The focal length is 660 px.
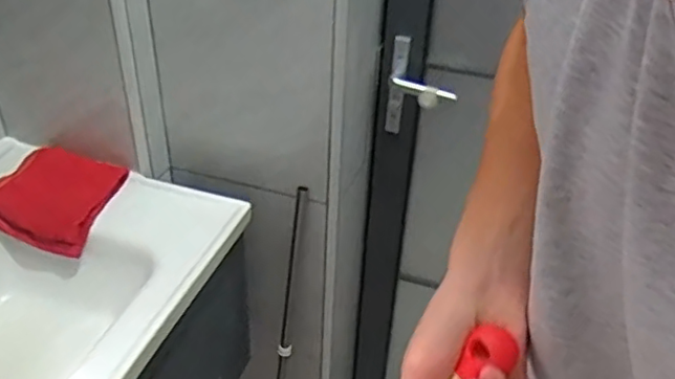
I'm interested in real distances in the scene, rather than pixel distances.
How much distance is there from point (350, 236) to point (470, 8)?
18.48 inches

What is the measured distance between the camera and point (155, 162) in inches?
43.28

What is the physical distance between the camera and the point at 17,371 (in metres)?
0.887

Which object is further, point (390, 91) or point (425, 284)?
point (425, 284)

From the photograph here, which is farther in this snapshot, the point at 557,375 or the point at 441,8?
the point at 441,8

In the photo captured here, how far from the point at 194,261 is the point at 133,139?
0.253 m

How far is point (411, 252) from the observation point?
1339mm

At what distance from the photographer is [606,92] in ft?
0.935

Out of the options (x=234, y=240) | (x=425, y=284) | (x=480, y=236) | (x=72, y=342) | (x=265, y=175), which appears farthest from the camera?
(x=425, y=284)

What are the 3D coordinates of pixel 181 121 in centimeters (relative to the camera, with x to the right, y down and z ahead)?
(-25.4, -11.0, 107.7)

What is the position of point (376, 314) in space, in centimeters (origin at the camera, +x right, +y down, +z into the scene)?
(8.5, 27.0, 142.1)

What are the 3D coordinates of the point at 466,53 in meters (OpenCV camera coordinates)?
(0.204, -0.214, 1.046)

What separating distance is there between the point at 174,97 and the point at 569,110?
839 mm

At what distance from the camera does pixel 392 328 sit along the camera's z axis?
1452 millimetres

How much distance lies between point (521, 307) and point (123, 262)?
72.7cm

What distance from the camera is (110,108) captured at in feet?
3.496

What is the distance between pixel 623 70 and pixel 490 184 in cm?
21.0

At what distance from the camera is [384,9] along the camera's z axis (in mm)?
1038

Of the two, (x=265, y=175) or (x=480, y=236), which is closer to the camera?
(x=480, y=236)

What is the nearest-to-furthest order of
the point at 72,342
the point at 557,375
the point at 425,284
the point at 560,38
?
1. the point at 560,38
2. the point at 557,375
3. the point at 72,342
4. the point at 425,284

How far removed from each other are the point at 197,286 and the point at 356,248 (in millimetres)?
430

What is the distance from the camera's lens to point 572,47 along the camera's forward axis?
29.4 cm

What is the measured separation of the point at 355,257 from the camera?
130.5cm
